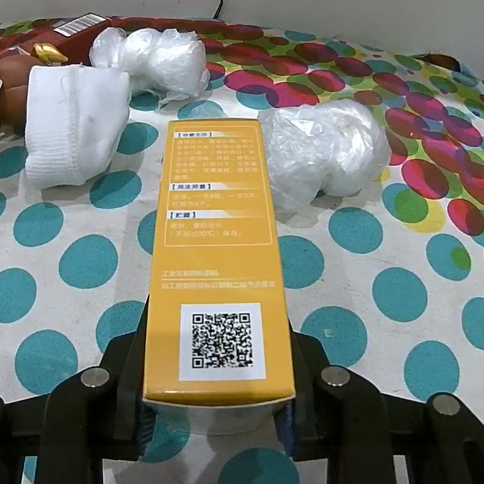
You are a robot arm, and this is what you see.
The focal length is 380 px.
Is the yellow medicine box at (217,248) narrower than a width of 2 cm?
No
which direction does the yellow medicine box at (217,248) need to be dragged to reach the white sock, right or left?
Left
The white sock is staying where it is; to get the yellow medicine box at (217,248) there, must it go farther from the camera or closer to it?
Farther
